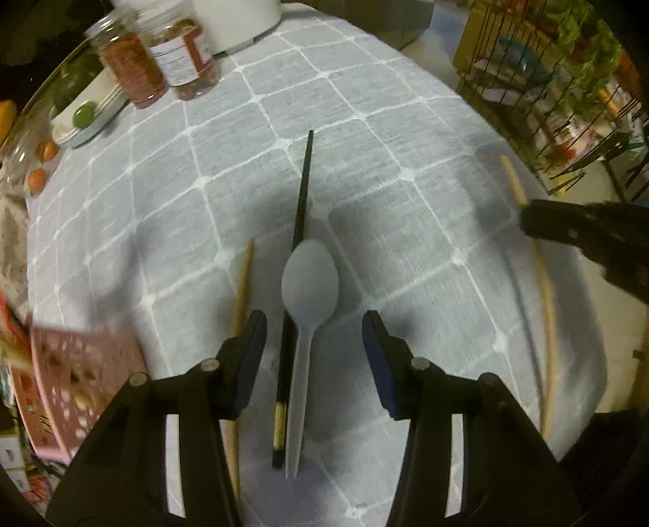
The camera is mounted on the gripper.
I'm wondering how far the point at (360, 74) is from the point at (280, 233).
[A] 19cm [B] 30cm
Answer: A
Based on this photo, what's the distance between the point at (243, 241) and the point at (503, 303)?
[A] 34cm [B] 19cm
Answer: B
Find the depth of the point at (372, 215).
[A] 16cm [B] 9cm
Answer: A
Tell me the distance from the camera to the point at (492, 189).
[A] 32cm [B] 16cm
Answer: B
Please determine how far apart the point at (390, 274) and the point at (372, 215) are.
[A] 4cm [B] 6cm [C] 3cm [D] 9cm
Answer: A
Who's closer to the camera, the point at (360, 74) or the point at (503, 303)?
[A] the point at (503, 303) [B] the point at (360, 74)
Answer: A
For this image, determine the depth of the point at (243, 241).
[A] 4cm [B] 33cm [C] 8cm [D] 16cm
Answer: D
